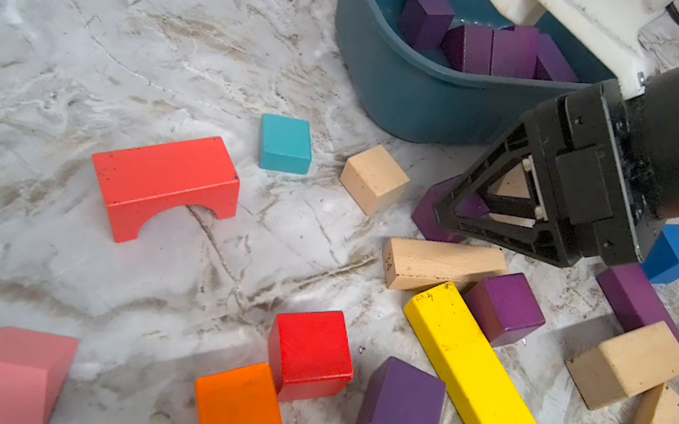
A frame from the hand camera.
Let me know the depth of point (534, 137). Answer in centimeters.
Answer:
approximately 17.7 cm
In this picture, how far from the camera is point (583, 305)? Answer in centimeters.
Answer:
approximately 27.0 cm
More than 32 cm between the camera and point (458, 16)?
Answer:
yes
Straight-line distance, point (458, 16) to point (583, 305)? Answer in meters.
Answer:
approximately 0.263 m
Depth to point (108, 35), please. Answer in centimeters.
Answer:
approximately 28.1 cm
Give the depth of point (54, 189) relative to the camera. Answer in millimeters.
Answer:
approximately 215 mm
